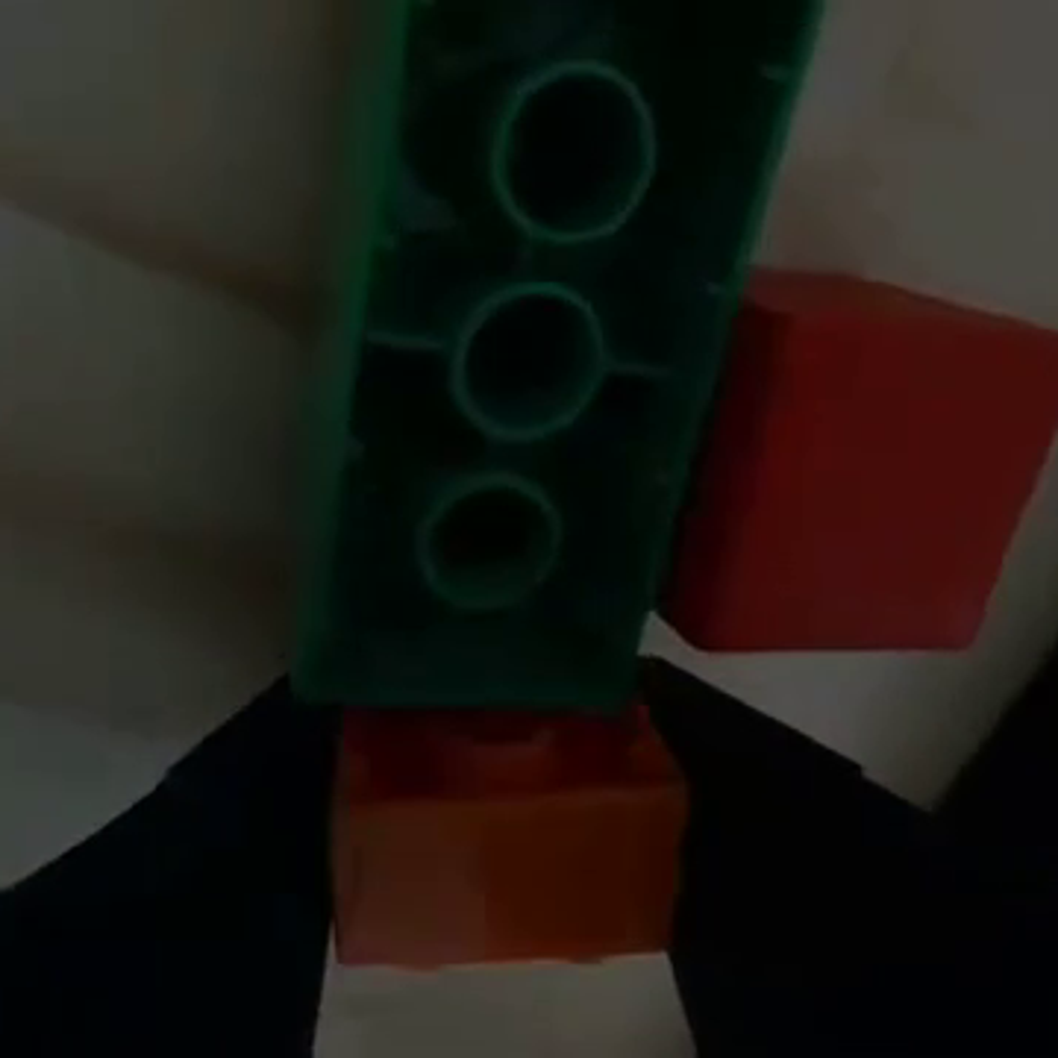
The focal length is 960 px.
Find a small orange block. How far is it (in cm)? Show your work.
Location: (512, 812)
Edges: (336, 839), (680, 836)
Size in pixels = √((680 − 336)² + (839 − 836)²) = 344 px
True size ≈ 3.0 cm
Depth = focal length × true size / size in pixels = 960 × 3.0 / 344 = 8.4 cm
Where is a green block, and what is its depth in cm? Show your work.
Location: (571, 127)
Edges: (333, 320), (715, 370)
Size in pixels = √((715 − 333)² + (370 − 320)²) = 385 px
True size ≈ 3.0 cm
Depth = focal length × true size / size in pixels = 960 × 3.0 / 385 = 7.5 cm
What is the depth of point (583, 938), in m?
0.085
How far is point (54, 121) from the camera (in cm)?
8.4
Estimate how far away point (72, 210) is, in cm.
8.7
